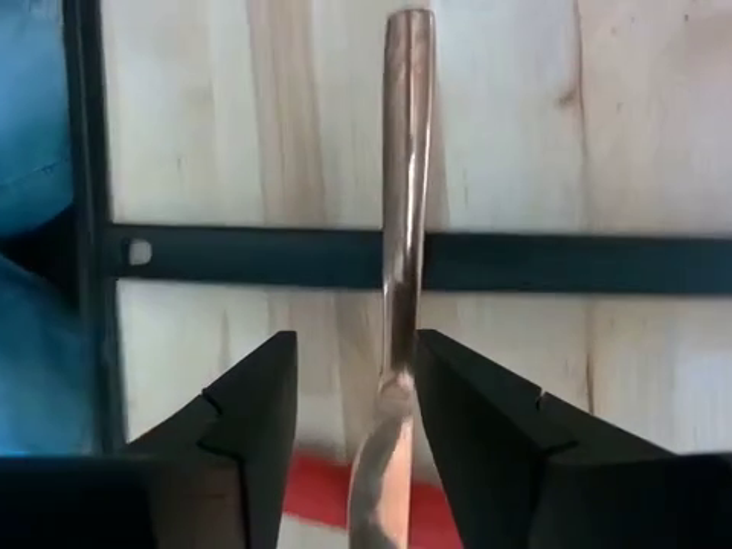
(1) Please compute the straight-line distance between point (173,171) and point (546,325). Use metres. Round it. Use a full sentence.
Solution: As the crow flies, point (173,171) to point (546,325) is 0.15 m.
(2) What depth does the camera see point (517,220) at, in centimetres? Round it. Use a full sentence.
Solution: The range from the camera to point (517,220) is 17 cm.
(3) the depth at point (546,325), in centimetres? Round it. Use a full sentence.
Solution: From the viewpoint of this photo, point (546,325) is 17 cm away.
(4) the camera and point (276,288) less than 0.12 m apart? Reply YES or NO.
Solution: NO
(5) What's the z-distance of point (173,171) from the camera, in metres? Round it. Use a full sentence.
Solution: The camera is separated from point (173,171) by 0.20 m.
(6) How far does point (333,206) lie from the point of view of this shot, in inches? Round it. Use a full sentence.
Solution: Point (333,206) sits 7 in from the camera.
